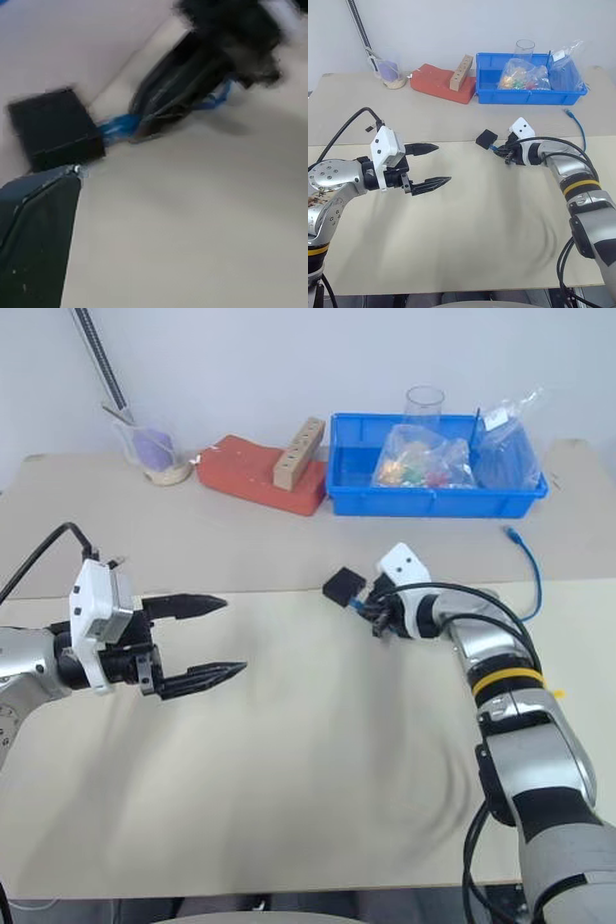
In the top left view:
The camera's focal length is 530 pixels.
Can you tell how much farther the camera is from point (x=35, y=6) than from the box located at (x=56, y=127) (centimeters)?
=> 17.1
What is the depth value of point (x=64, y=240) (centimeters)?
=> 9.2
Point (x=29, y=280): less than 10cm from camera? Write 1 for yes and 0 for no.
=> 1
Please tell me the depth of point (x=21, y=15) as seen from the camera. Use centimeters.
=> 48.5
